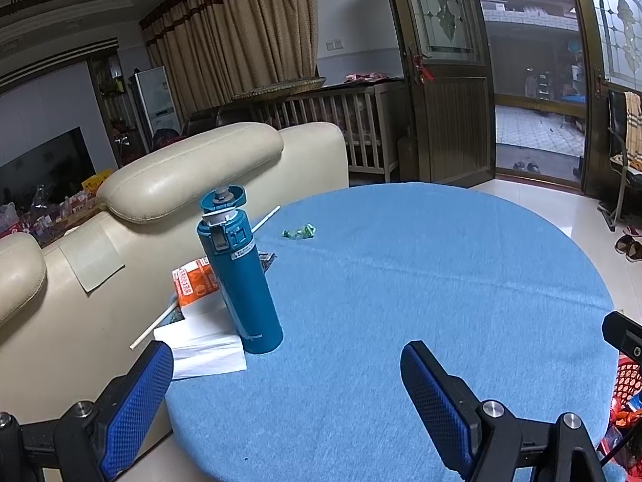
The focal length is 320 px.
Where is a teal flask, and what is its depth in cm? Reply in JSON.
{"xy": [241, 276], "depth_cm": 38.3}
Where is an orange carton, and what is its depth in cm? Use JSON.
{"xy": [193, 285], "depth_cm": 50.7}
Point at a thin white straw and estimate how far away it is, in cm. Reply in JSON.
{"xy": [266, 218], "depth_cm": 84.9}
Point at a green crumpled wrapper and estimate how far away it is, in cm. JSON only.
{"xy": [298, 232], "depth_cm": 73.2}
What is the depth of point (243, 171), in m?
0.796
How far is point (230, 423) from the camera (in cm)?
35.5
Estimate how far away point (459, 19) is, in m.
1.493
